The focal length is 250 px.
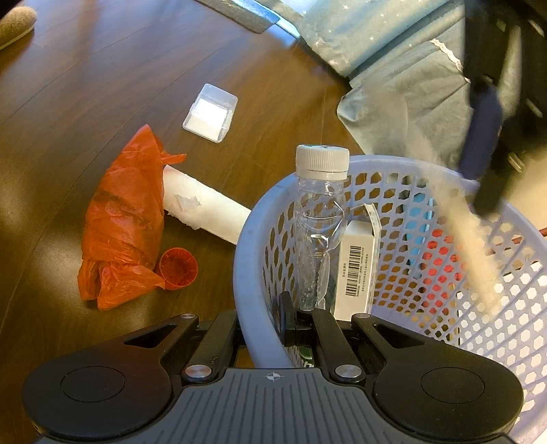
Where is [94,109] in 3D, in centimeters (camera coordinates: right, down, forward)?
(-19.3, -15.1, 21.5)

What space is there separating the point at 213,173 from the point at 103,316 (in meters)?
0.198

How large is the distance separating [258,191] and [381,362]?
288 mm

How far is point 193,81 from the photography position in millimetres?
330

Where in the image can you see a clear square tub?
(210, 112)

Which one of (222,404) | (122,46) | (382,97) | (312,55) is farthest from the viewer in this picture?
(312,55)

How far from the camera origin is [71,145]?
188 millimetres

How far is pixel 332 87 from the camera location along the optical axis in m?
0.720

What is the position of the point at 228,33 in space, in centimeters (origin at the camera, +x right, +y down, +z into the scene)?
(-9.0, -50.4, 46.8)

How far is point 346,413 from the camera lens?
0.144ft

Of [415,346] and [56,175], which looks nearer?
[415,346]

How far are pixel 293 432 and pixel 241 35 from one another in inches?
29.11

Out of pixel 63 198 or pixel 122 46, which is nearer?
pixel 63 198

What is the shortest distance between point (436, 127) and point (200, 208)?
0.645 meters

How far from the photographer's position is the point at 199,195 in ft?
0.807

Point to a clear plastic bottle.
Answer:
(316, 232)

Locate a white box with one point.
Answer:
(357,266)

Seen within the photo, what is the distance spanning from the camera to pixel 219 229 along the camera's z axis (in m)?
0.258

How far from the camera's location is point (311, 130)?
49.4 centimetres

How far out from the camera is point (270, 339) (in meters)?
0.084

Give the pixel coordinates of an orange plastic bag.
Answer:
[122,222]

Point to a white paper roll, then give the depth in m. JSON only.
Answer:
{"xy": [209, 210], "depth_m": 0.251}

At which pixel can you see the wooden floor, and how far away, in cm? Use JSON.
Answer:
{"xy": [85, 75], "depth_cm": 21.6}
